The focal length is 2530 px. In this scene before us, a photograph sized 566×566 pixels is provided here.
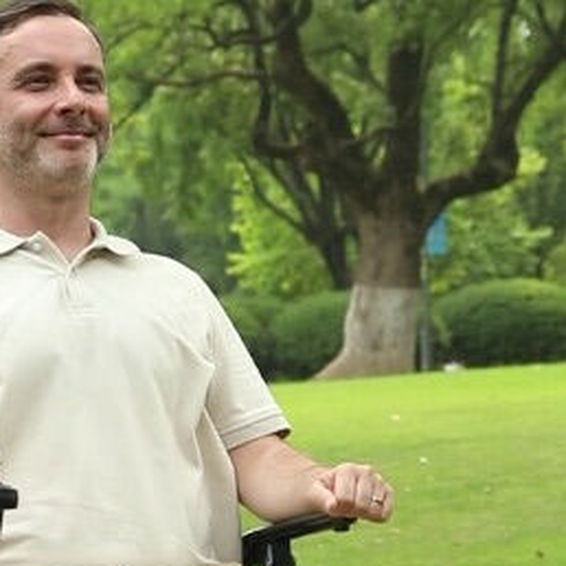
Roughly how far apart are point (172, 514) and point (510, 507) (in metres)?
9.27

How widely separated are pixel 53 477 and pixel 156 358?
0.96 feet

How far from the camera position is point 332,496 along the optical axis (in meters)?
4.26

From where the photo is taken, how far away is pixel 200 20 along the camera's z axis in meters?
35.3

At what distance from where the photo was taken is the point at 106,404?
430 centimetres

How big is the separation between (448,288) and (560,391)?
106ft

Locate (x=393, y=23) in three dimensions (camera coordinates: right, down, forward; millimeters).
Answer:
(1551, -3645, 35758)

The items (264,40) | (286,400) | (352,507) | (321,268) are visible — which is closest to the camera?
(352,507)

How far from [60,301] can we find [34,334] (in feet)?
0.31

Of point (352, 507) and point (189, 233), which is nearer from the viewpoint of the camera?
point (352, 507)

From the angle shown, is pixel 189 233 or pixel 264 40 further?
pixel 189 233

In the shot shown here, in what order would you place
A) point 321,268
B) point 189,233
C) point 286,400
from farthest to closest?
point 189,233 → point 321,268 → point 286,400

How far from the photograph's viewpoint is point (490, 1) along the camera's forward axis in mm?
35511

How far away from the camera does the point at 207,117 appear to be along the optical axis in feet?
130

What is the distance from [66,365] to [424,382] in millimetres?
23343

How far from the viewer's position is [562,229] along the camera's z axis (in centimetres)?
6132

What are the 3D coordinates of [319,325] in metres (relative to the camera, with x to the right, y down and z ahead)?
(0.60, 0.71, 41.98)

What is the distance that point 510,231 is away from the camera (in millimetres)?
55634

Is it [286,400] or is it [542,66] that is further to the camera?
[542,66]

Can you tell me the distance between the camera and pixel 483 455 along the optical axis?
16080 mm

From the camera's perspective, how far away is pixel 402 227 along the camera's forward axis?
37.4 m

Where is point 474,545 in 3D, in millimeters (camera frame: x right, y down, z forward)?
(934, 1275, 12293)

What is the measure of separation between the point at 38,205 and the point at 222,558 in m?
0.71
